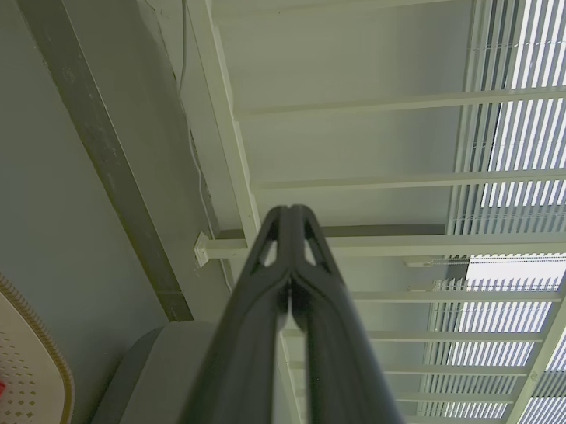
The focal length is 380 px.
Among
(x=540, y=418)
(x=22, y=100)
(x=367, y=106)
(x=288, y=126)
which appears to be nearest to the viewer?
(x=22, y=100)

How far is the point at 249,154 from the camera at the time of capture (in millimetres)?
1112

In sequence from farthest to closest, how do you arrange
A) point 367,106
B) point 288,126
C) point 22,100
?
point 288,126
point 367,106
point 22,100

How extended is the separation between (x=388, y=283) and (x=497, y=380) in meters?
0.556

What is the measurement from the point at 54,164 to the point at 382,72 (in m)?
0.749

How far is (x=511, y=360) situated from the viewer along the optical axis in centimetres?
128.6

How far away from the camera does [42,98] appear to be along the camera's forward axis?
1.943 feet

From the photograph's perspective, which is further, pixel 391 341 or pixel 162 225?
pixel 391 341

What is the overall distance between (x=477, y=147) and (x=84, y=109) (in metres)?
0.834

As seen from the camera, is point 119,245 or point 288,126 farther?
point 288,126

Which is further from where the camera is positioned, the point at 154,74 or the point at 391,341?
the point at 391,341

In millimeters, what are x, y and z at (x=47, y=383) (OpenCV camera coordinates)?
(-287, 209, 453)

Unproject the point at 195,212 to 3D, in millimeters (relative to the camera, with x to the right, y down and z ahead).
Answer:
(-236, 0, 1018)

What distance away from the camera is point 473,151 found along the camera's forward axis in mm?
891

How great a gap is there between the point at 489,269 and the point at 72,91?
1.121 m

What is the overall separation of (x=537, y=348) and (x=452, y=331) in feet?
0.813

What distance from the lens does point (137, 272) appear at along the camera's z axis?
33.81 inches

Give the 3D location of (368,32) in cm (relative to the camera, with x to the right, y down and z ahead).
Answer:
(19.9, -42.3, 87.5)

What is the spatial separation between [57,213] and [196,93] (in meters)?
0.481

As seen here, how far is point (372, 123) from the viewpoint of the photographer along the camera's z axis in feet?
3.339

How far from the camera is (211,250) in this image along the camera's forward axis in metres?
1.028

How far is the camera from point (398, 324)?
1.257 m

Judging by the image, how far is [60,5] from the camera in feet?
1.766
